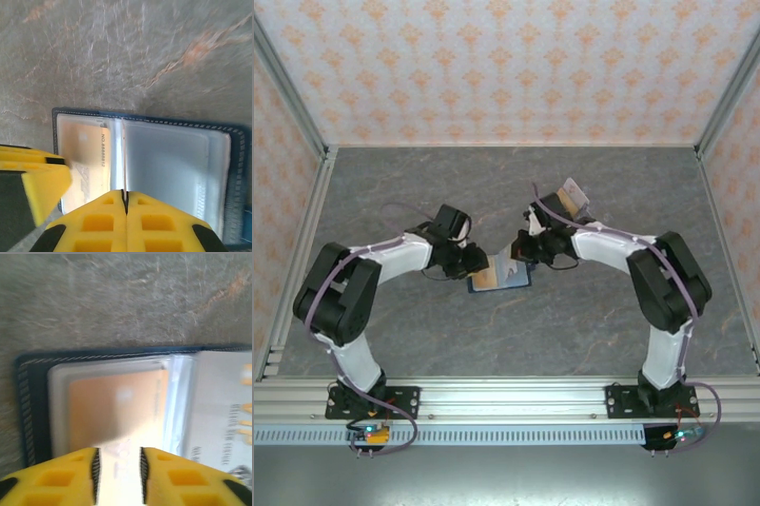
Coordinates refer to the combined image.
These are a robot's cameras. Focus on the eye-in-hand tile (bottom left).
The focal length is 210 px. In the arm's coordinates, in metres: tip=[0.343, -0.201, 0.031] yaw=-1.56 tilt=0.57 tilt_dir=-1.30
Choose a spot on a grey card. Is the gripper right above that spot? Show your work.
Grey card: at (230, 411)
Where the gripper would land: (110, 447)
Gap right in the image ≈ 0.058 m
Gap up in the image ≈ 0.012 m
Image right, in the arm's axes = (cos(yaw), sin(yaw)) = (cos(-1.56), sin(-1.56)) = (0.011, -1.000)
Image up, in the arm's axes = (-sin(yaw), cos(yaw)) = (1.000, 0.011)
Move = gap right × image right + gap up × image up = 0.058 × (0.011, -1.000) + 0.012 × (1.000, 0.011) = (0.013, -0.058) m
New position = tip + move = (0.343, -0.201) + (0.013, -0.058) = (0.356, -0.259) m
Length of the move = √(0.013² + (-0.058)²) = 0.059 m
Lined up (within 0.02 m)? 0.059 ≥ 0.02, so no
